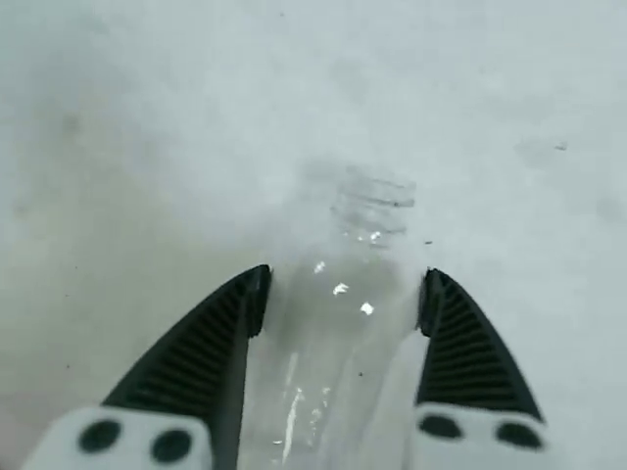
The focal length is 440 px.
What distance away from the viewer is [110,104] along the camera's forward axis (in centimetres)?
13.9

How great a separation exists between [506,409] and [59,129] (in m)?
0.150

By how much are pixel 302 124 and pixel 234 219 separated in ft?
0.127

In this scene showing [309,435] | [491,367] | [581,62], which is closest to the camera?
[491,367]

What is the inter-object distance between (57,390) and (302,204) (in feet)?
0.418

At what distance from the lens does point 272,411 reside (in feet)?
0.525

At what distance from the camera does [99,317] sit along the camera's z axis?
16.4 cm

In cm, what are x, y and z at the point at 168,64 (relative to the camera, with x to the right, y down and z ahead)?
(-4.7, -5.2, 13.4)

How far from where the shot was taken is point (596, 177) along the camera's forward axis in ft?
0.432

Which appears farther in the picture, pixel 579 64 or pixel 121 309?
pixel 121 309

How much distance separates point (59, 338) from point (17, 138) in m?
0.075

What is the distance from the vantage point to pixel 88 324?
166mm

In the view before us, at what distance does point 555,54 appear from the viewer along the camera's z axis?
0.402 feet

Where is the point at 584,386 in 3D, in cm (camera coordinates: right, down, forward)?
(9.0, 5.2, 15.3)

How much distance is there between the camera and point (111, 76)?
0.449 feet

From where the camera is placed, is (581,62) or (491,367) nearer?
(491,367)

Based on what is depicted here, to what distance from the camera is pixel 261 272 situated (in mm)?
130
